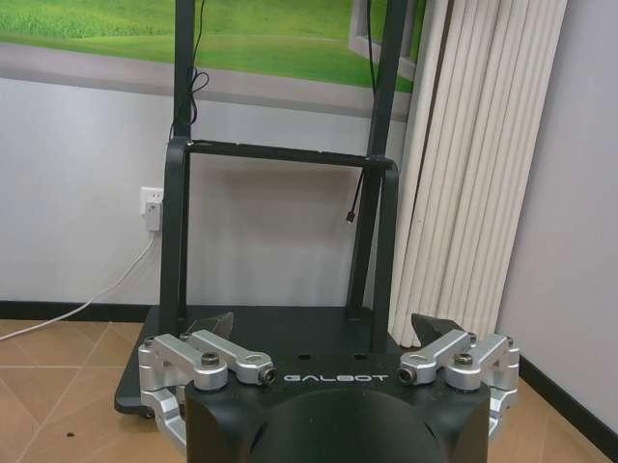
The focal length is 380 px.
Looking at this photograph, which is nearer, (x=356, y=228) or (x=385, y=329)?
(x=385, y=329)

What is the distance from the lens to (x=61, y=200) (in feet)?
3.46

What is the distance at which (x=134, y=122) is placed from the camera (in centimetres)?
102.7

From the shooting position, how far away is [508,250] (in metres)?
1.15

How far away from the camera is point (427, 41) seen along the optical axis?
982 mm

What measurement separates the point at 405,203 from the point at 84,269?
3.160 ft

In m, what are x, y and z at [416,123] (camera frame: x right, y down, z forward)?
(0.302, -0.300, 1.018)

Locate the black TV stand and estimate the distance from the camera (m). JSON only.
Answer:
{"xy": [280, 152], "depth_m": 0.821}

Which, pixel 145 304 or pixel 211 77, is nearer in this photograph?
pixel 211 77

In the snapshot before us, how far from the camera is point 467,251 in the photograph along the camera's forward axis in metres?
1.13

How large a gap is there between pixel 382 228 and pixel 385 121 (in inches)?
11.75

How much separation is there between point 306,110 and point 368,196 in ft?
1.00

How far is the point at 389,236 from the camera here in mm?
948

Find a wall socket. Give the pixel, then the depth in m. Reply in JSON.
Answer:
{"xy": [152, 193], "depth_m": 1.080}

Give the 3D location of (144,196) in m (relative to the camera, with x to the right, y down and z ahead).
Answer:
(-0.461, -0.110, 1.080)

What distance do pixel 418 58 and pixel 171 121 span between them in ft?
2.31

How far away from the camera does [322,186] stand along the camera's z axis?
115.5 centimetres

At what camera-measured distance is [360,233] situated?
1102 mm
